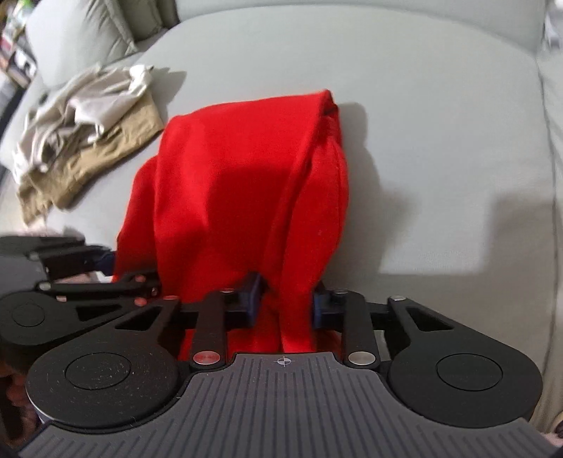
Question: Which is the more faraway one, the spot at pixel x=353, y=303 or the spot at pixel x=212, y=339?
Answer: the spot at pixel x=353, y=303

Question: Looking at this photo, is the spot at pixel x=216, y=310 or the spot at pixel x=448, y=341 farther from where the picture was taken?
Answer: the spot at pixel x=216, y=310

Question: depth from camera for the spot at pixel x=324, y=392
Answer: about 4.8 centimetres

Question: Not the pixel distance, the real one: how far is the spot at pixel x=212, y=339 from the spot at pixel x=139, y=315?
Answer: about 3.0 centimetres

